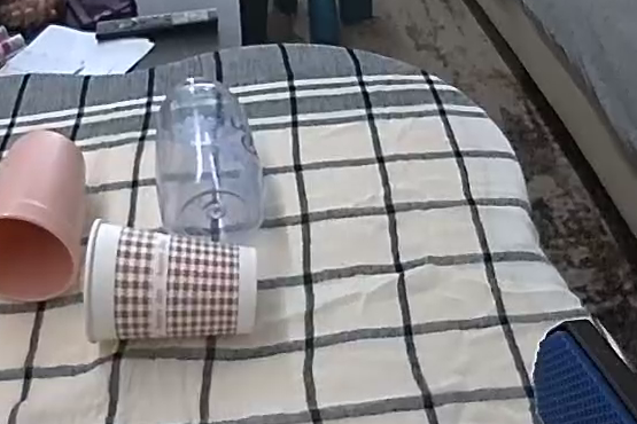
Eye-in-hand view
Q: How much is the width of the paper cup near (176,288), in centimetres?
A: 5.9
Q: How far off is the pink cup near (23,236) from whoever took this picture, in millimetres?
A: 434
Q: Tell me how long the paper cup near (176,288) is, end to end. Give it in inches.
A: 3.7
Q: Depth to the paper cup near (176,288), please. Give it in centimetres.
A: 37.5
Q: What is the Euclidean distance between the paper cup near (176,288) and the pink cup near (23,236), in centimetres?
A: 12.1
